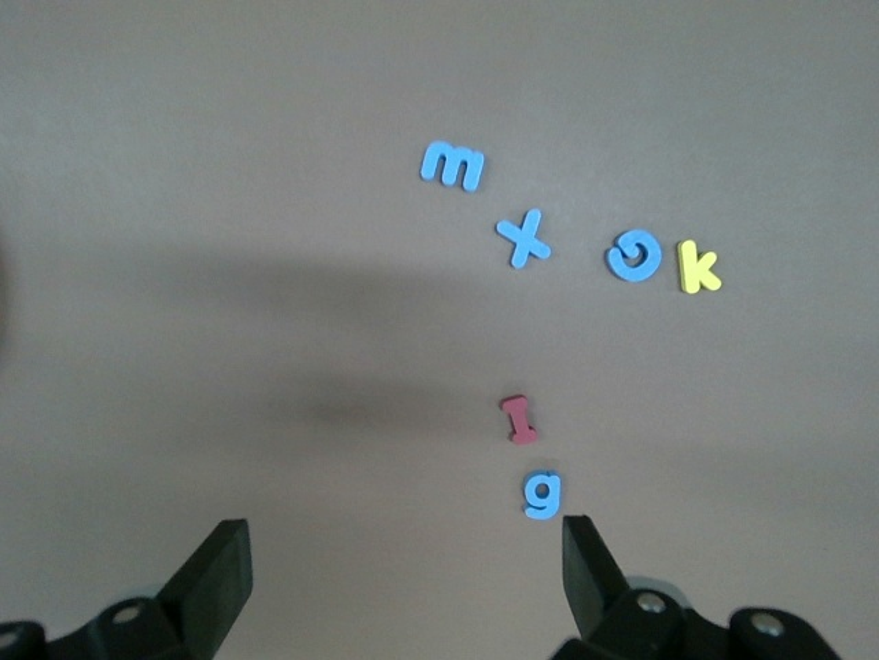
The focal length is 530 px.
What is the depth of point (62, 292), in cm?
35.9
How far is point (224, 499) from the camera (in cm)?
37.9
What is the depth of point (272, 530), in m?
0.381
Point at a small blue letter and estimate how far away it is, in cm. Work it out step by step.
Position in the image: (636, 244)
Edges: (616, 274), (652, 238)
Apparent size = √((652 − 616)² + (274 − 238)²) = 51 px
Physical size ≈ 3.1 cm
Distance = focal length × physical size ÷ apparent size = 530 × 3.1 ÷ 51 = 32.2 cm
